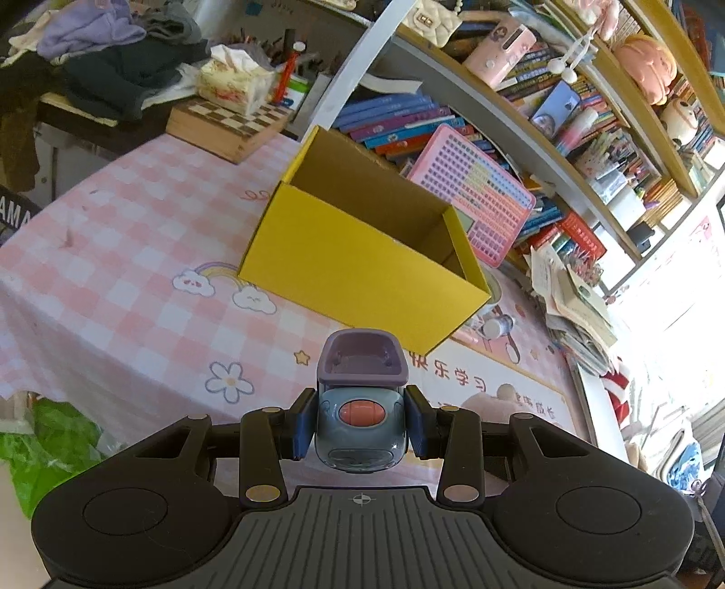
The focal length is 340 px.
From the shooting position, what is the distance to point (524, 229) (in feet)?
2.77

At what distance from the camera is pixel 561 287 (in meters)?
0.75

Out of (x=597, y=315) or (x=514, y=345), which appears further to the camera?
(x=597, y=315)

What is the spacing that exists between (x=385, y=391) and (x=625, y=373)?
1.29 m

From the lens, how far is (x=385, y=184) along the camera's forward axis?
1.539ft

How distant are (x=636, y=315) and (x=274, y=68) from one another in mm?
1758

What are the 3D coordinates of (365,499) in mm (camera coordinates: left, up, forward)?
(0, -36, 60)

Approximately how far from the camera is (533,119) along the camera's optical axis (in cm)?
61.7

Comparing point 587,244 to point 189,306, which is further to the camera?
point 587,244

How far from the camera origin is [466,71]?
1.765ft

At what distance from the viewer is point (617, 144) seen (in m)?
0.58

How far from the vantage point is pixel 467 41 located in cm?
52.8

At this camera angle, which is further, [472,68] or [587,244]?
[587,244]

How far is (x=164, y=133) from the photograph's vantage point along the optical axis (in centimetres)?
41.7

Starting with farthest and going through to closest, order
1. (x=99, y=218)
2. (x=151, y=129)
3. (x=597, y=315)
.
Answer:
1. (x=597, y=315)
2. (x=151, y=129)
3. (x=99, y=218)

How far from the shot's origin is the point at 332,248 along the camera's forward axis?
0.995 ft

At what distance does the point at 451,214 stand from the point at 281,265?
0.29 m

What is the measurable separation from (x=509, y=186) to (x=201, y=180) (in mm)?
670

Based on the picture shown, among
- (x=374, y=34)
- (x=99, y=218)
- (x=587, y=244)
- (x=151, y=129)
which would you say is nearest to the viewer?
(x=99, y=218)

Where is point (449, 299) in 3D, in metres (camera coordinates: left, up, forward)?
(-0.089, 0.015, 0.344)

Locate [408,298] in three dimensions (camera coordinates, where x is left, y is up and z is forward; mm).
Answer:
(-46, 16, 345)

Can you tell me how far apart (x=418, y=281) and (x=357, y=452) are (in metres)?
0.23
